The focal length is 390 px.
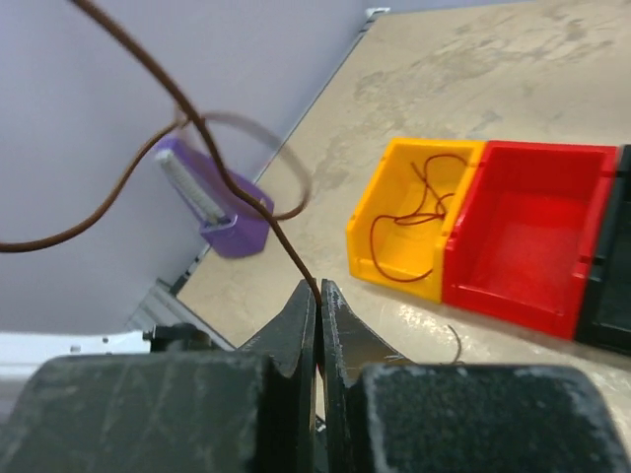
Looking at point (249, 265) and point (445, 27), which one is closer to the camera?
point (249, 265)

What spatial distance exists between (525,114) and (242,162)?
49.6 centimetres

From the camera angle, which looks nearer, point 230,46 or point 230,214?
point 230,214

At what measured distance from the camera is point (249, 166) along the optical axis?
30.61 inches

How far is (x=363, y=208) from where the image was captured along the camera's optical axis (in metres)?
0.463

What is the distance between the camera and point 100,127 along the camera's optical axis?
57.2 cm

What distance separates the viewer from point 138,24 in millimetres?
566

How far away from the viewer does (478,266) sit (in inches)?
17.26

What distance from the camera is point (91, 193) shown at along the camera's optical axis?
59.0cm

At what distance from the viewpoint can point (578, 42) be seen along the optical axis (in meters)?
0.531

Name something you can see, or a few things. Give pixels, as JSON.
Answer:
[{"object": "single brown cable", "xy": [242, 192]}]

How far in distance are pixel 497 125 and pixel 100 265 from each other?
0.644 metres

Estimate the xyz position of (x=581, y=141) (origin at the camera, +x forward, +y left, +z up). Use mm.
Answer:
(456, -307, 120)

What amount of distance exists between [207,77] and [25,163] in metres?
0.306

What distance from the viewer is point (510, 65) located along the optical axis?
570 mm

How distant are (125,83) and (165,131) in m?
0.087

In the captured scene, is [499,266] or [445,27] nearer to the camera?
[499,266]

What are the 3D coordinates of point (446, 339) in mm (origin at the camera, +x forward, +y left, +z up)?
(418, -133, -105)
